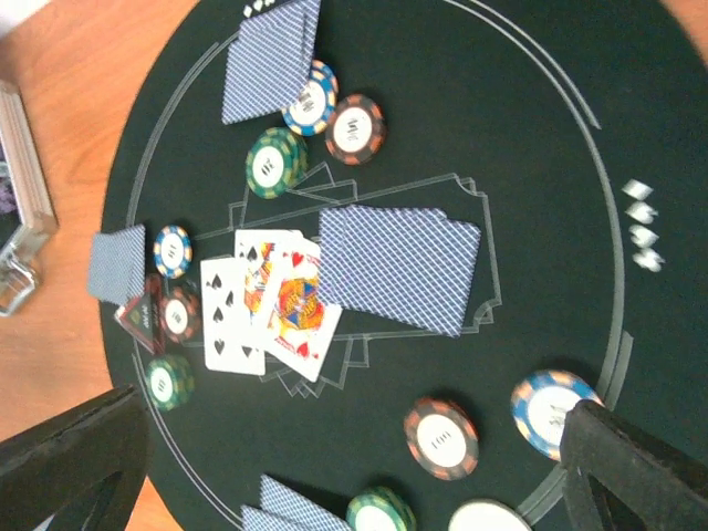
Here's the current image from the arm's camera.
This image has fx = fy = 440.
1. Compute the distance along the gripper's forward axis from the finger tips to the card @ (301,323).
17.6 cm
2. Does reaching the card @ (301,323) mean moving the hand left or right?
left
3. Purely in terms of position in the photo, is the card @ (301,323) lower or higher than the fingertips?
higher
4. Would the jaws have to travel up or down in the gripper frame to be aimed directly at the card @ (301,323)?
down
